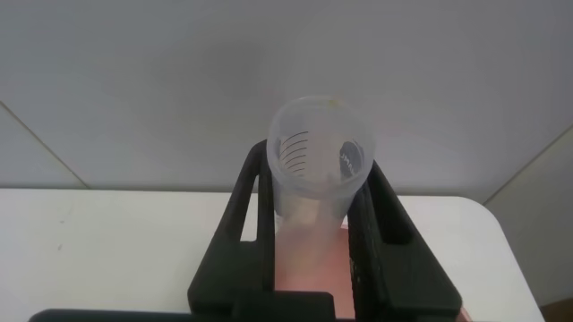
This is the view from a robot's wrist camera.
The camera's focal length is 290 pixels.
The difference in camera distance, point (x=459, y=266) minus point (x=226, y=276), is 16.6 cm.
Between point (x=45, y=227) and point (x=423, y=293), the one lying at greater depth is point (x=45, y=227).
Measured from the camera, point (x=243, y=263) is 7.4 cm away.
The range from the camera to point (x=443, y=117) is 20.2 cm.
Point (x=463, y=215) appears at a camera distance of 26.5 cm.
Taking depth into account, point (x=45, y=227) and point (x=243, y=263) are 27.6 cm apart.
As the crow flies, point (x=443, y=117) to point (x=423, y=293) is 16.9 cm.
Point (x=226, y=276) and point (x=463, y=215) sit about 26.5 cm from each other.
